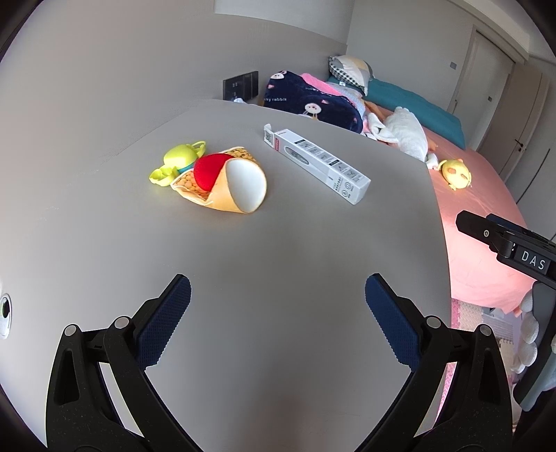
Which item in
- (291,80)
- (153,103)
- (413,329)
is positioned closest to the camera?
(413,329)

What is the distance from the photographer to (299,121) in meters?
0.371

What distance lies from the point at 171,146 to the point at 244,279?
0.240 m

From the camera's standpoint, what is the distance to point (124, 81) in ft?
0.679

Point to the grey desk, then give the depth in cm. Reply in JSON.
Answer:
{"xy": [278, 250], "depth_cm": 18.7}

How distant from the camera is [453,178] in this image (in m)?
0.834

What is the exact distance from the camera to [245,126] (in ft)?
1.105

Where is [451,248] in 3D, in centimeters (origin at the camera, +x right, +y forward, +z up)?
(77.2, 72.3, -11.9)

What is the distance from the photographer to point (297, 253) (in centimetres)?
18.8

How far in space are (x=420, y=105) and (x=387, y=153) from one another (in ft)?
5.571

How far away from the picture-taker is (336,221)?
8.58 inches

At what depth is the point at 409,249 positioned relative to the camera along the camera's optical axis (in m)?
0.204

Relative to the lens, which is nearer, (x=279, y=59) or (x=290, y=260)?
(x=290, y=260)

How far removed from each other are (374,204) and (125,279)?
278mm

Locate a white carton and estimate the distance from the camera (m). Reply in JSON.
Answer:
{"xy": [316, 163], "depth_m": 0.248}

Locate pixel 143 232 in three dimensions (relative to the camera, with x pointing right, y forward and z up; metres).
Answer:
(-0.134, 0.181, -0.010)

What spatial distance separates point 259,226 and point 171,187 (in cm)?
10.6

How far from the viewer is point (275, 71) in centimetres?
64.3

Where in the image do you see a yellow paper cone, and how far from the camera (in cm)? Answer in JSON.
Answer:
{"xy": [222, 180], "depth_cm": 18.1}

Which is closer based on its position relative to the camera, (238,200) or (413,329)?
(413,329)
